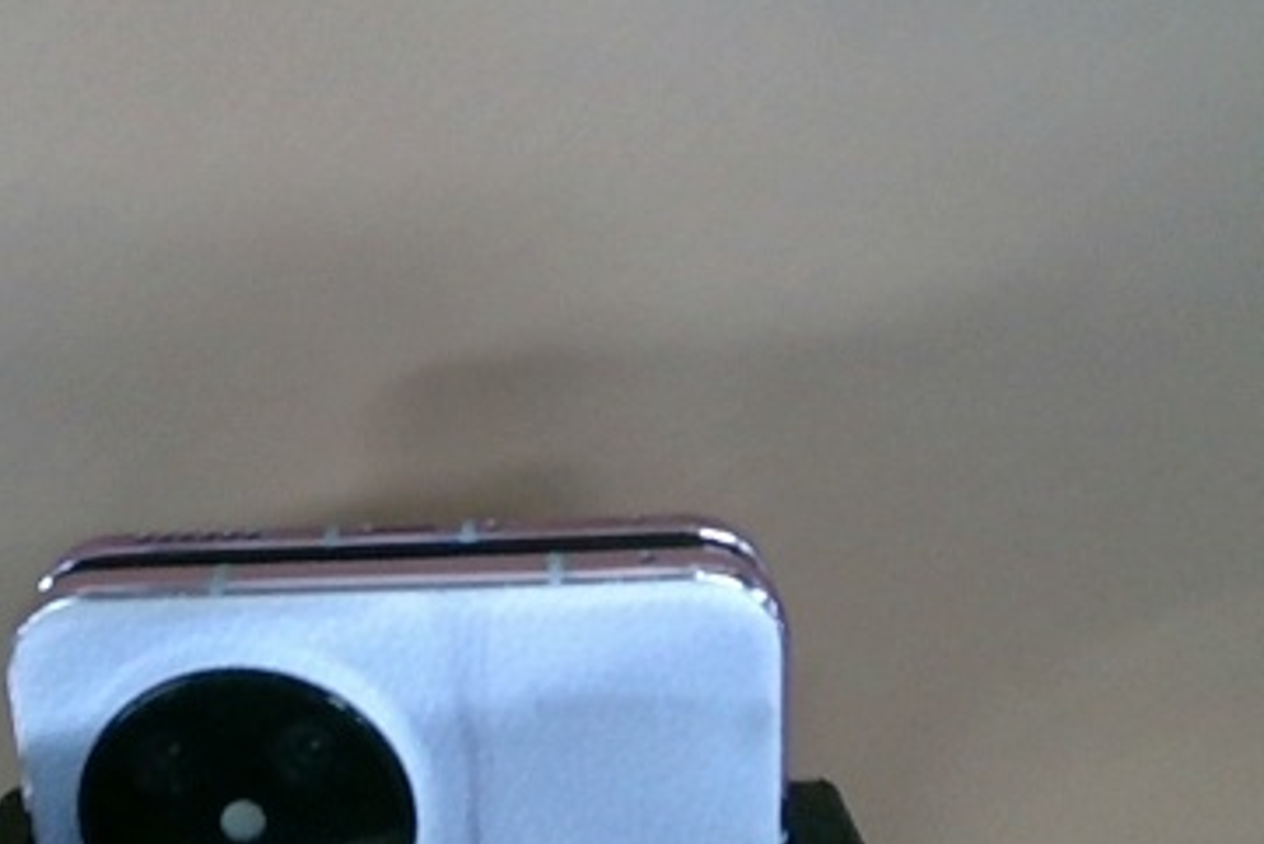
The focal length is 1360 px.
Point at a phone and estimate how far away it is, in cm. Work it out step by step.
Pixel: (407, 810)
Opposite edges: (36, 840), (779, 840)
Span in the image = 779 - 36 = 743 px
True span: about 7.1 cm
Depth = focal length * true span / span in the image = 1360 * 7.1 / 743 = 13.0 cm
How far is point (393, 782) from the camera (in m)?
0.126
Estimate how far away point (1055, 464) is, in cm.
20.2
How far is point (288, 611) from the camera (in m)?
0.123
